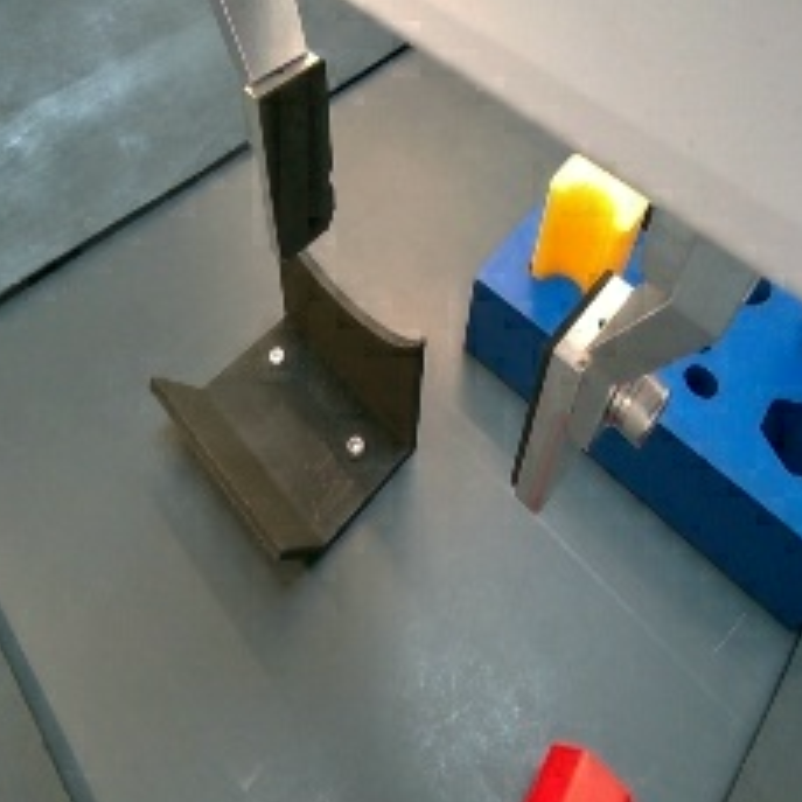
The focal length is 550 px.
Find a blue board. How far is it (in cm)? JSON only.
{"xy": [744, 460], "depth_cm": 28.4}
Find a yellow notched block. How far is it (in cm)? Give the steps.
Pixel: (593, 222)
Opposite edges: (548, 213), (632, 241)
Apparent size = sqrt((632 - 548)^2 + (241 - 213)^2) = 89 px
True size ≈ 4.7 cm
Depth = focal length * true size / apparent size = 550 * 4.7 / 89 = 29.0 cm
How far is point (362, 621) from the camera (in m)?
0.294
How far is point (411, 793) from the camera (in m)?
0.258
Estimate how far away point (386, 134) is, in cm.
49.4
